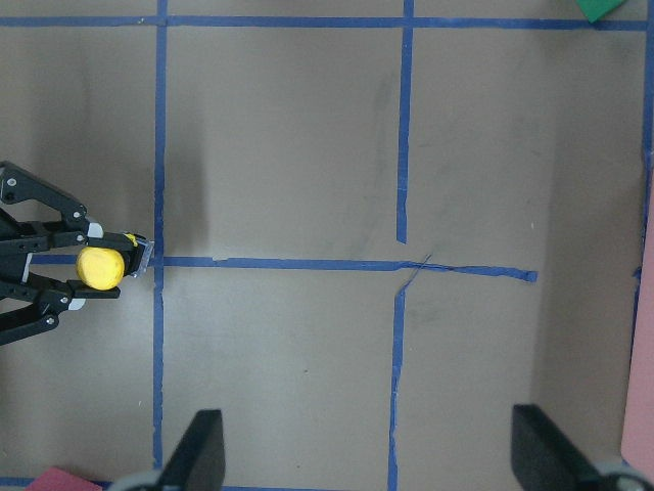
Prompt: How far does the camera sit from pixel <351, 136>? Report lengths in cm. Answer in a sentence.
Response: The camera sees pixel <351, 136> at a depth of 46.6 centimeters.

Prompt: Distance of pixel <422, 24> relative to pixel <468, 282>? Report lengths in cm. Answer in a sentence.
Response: The straight-line distance between pixel <468, 282> and pixel <422, 24> is 25.6 centimeters.

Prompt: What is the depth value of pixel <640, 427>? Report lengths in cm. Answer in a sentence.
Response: Along the camera's viewing axis, pixel <640, 427> is 45.4 centimeters out.

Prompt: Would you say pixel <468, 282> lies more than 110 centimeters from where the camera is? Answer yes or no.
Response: No.

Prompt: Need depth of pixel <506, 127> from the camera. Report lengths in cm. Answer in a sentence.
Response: Seen from the camera, pixel <506, 127> lies at a depth of 46.2 centimeters.

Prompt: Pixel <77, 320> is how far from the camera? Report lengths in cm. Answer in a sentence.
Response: The range from the camera to pixel <77, 320> is 48.2 centimeters.

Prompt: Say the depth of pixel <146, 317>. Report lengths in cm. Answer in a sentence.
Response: The camera sees pixel <146, 317> at a depth of 47.9 centimeters.

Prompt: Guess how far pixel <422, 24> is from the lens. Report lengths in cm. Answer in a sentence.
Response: Looking through the camera, pixel <422, 24> is about 46.0 centimeters away.

